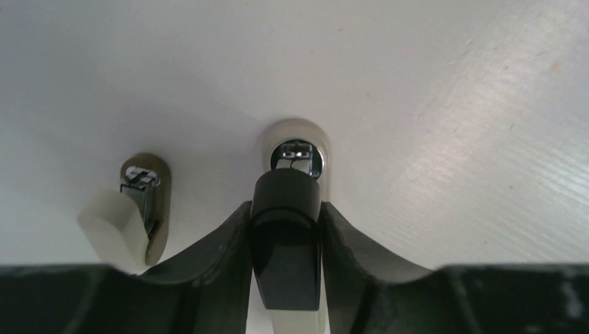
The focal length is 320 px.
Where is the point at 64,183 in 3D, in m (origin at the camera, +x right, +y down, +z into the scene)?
(-0.141, 0.010, 0.190)

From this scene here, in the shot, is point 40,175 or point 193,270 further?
point 40,175

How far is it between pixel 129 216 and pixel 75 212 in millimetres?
81

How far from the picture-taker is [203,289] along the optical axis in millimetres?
59

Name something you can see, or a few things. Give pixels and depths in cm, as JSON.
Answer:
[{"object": "opened beige stapler", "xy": [293, 151], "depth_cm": 15.9}]

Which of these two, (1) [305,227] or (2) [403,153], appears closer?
(1) [305,227]

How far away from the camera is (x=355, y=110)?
0.522 feet

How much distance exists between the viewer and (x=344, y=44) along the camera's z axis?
147 millimetres

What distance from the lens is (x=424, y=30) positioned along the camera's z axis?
0.142 m

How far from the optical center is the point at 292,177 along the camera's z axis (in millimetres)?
126

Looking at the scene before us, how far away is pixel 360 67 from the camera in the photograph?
151mm

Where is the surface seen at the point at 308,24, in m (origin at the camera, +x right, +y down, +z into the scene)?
(0.006, -0.065, 0.144)

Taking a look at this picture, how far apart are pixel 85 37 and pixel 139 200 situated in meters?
0.085

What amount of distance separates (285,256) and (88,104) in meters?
0.136

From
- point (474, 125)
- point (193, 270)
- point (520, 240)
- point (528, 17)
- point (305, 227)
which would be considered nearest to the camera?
point (193, 270)

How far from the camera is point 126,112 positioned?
0.168 meters

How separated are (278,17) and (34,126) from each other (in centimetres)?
15.0

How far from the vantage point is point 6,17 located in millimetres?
152
